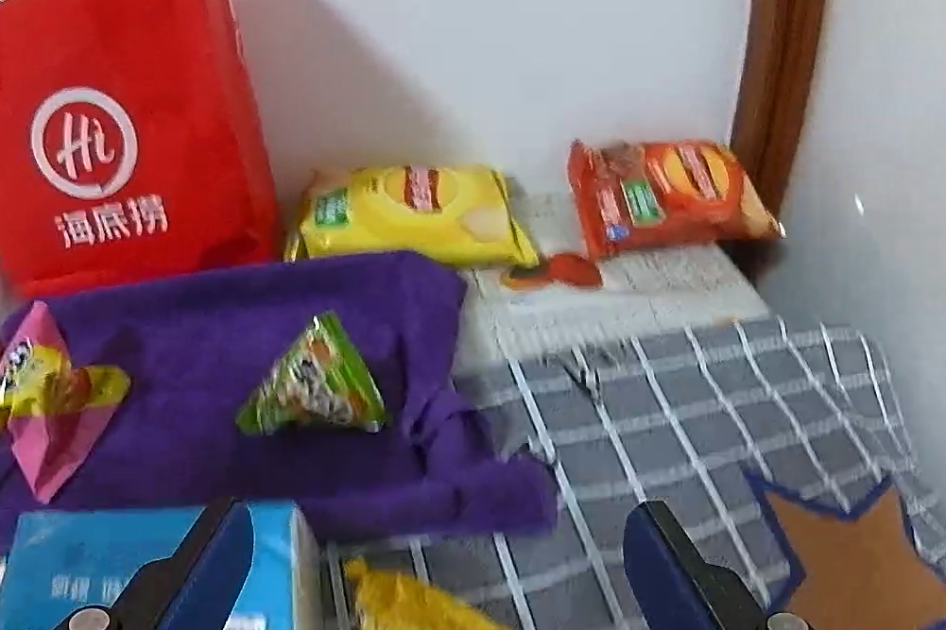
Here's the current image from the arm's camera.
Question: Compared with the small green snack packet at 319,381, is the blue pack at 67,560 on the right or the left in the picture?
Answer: left

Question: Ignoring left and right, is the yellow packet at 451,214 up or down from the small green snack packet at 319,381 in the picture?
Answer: up

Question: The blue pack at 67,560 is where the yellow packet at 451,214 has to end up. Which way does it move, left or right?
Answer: left

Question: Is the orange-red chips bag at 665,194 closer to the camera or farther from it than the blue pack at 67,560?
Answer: farther

